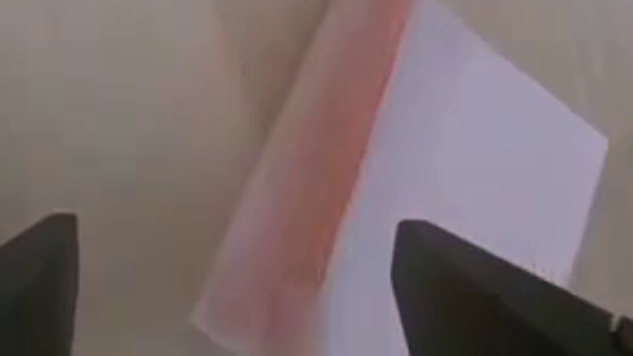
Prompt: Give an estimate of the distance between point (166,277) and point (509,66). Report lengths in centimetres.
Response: about 8.7 cm

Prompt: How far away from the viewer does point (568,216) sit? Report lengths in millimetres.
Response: about 184 mm

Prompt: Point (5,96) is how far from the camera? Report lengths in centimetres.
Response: about 11.7 cm

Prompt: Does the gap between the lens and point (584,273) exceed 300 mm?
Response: no

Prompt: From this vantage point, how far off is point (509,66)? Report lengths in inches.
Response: about 6.6 in

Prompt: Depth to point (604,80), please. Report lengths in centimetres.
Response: about 18.8 cm

